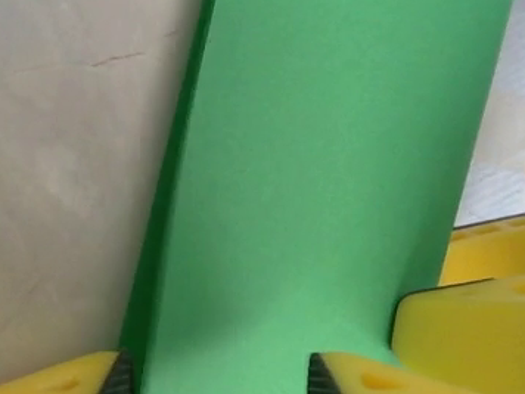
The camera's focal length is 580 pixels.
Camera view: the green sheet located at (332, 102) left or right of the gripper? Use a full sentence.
In the photo, the green sheet located at (332, 102) is found to the right of the gripper.
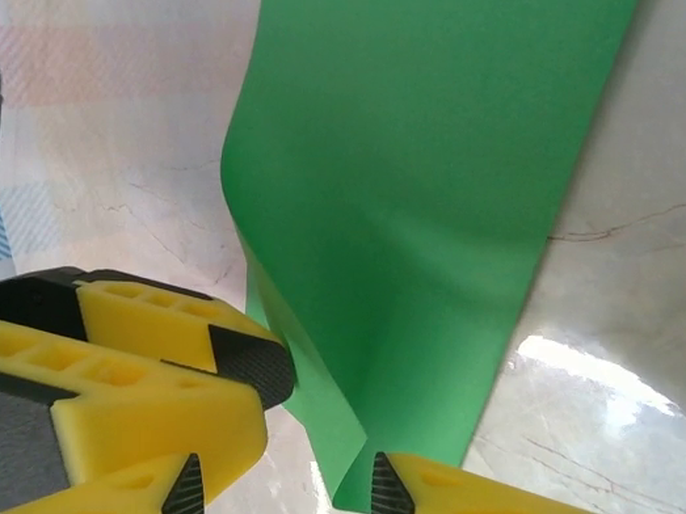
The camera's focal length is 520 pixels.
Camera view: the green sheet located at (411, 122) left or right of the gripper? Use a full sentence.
In the photo, the green sheet located at (411, 122) is found to the right of the gripper.
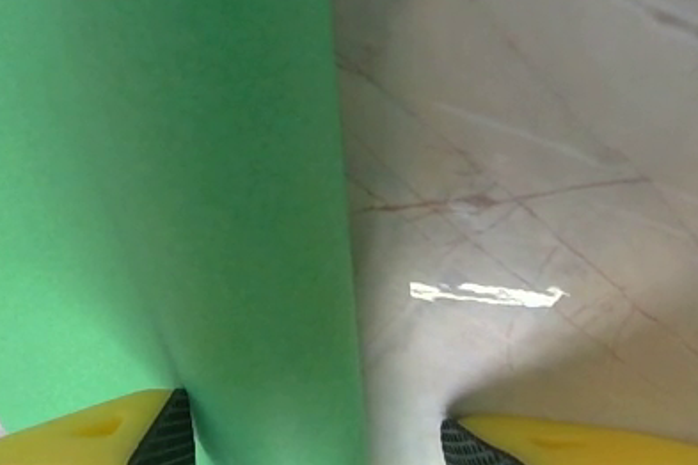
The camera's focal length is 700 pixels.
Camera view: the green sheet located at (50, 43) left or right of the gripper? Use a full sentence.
In the photo, the green sheet located at (50, 43) is found to the left of the gripper.
